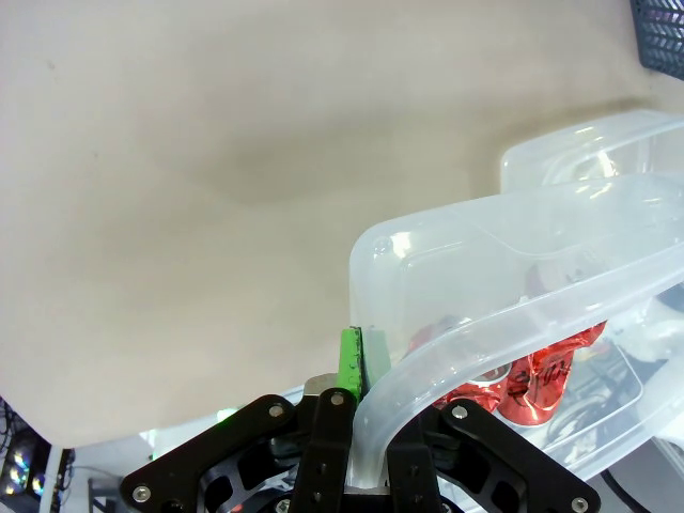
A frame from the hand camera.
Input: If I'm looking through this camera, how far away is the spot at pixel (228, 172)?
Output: 31.0 cm
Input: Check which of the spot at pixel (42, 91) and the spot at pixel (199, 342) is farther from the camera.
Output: The spot at pixel (199, 342)
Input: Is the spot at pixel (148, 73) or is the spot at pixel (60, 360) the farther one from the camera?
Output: The spot at pixel (60, 360)
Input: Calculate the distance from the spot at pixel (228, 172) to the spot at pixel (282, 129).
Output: 5.8 cm
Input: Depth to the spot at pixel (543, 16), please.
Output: 29.5 cm
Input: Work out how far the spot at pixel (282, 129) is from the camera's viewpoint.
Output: 30.3 cm
